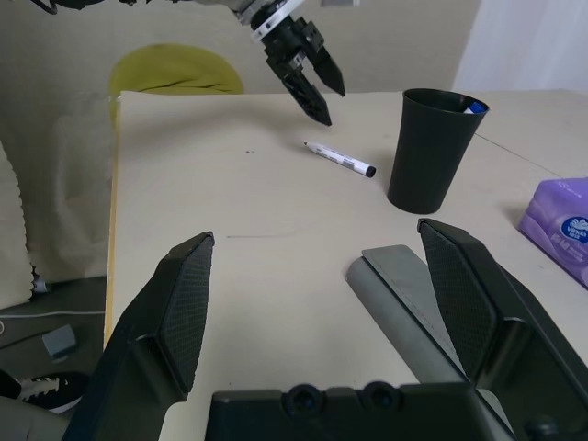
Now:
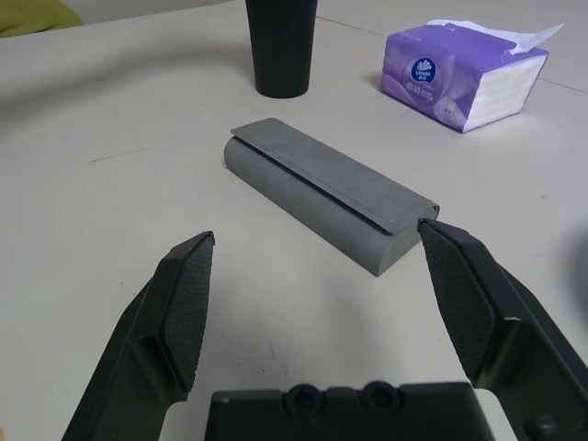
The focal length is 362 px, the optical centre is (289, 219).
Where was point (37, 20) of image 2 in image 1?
[208, 78]
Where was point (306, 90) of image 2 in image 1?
[436, 210]
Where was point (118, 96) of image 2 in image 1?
[260, 172]
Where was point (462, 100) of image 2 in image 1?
out of view
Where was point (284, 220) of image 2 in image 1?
[394, 363]
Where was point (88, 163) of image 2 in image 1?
[223, 238]
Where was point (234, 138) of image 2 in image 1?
[362, 258]
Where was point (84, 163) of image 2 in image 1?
[220, 236]
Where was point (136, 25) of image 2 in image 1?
[288, 102]
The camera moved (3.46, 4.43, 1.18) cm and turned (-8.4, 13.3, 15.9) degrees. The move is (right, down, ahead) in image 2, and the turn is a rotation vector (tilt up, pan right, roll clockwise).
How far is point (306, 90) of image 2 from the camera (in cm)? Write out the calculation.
Match in image 1: (436, 210)
Lens distortion: small
Without the rotation = (436, 210) rotated by (8.4, -13.3, -15.9) degrees = (333, 132)
Shift in y = 132 - 90 = 42 px
Pixels from centre = 132 - 219 = -87 px
Depth = (focal length * move down - pixels from centre * move ahead) / shift = (362 * 4.43 - (-87) * 1.18) / 42 = (1603.66 - (-102.66)) / 42 = 1706.32 / 42 = 40.6 cm
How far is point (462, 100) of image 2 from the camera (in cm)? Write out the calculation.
Match in image 1: out of view, so can't triangulate
Depth ≈ 32.6 cm
